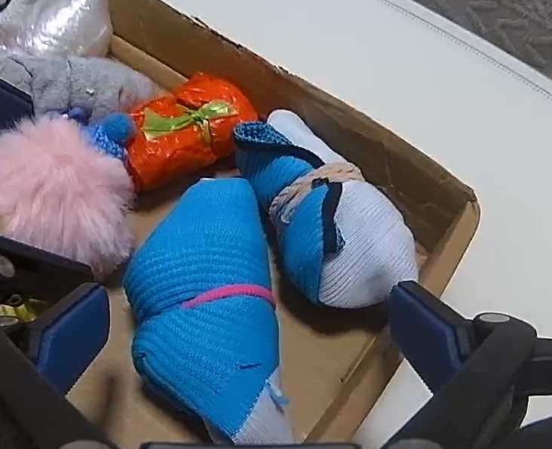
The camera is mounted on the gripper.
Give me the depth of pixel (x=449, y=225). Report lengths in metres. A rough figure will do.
Somewhere near 0.23 m.
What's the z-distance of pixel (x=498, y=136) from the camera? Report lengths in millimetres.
Estimated at 314 mm.
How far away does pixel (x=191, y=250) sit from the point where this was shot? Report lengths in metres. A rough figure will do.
It's about 0.18 m away.
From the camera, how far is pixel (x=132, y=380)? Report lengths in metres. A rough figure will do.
0.20 m from the camera.
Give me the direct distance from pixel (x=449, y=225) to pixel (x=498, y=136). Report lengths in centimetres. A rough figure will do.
Roughly 12 cm.
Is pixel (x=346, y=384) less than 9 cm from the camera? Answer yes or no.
No
